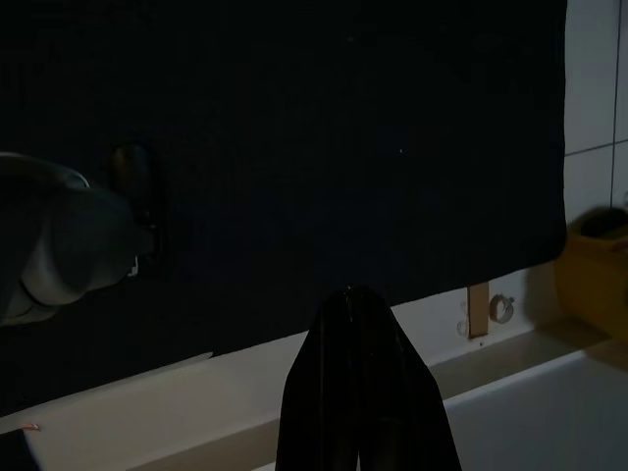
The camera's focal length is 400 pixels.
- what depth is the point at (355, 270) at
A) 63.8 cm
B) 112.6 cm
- A)
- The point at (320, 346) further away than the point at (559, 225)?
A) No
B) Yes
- A)
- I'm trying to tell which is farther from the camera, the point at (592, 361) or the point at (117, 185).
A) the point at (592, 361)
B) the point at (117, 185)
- A)
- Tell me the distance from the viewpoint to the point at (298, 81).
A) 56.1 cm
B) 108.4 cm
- A)
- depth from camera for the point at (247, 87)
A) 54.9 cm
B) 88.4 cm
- A)
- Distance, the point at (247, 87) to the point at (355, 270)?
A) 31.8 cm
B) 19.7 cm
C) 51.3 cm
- A)
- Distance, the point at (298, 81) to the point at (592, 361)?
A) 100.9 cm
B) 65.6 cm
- B)
